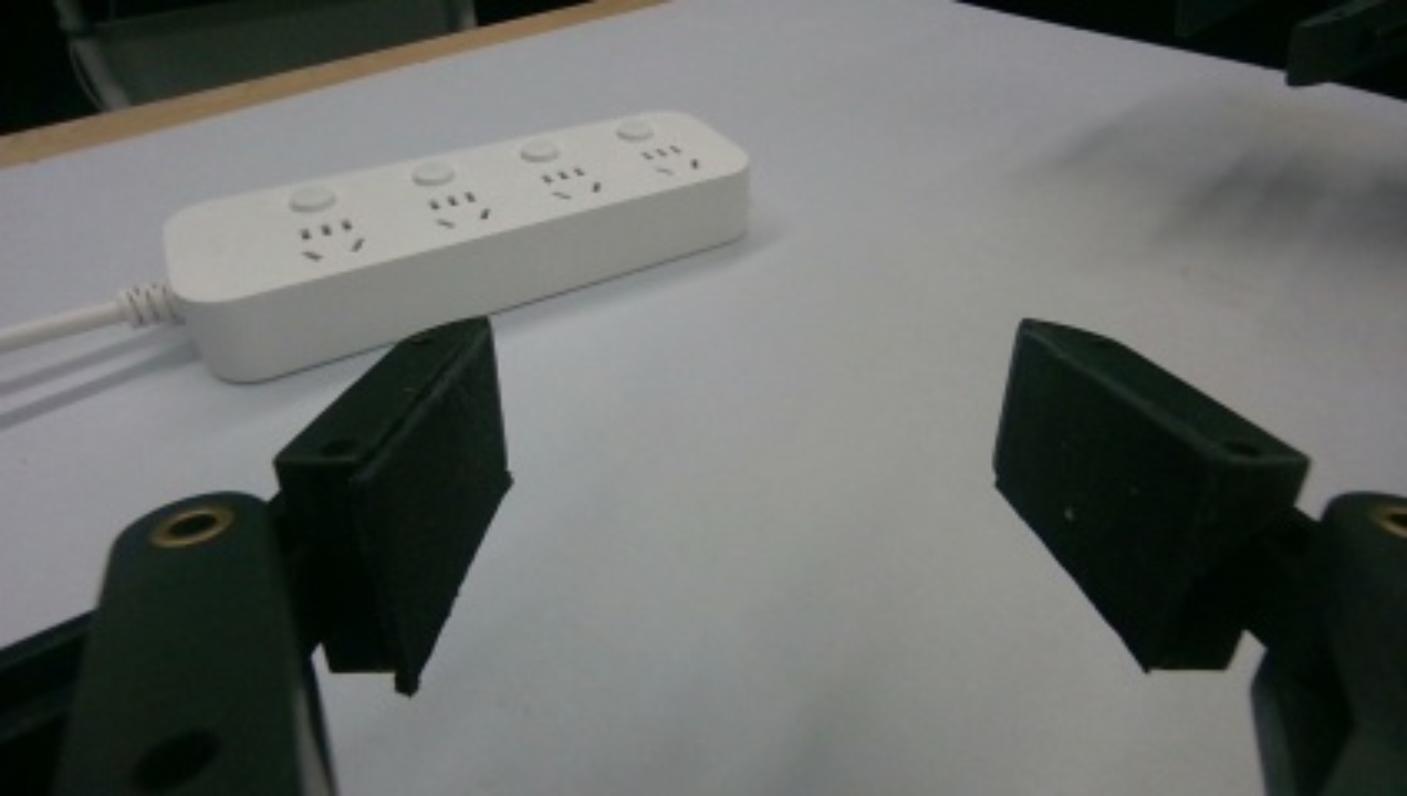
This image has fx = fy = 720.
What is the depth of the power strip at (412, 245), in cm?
24.4
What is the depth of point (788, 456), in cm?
21.2
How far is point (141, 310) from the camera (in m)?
0.224
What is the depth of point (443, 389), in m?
0.089
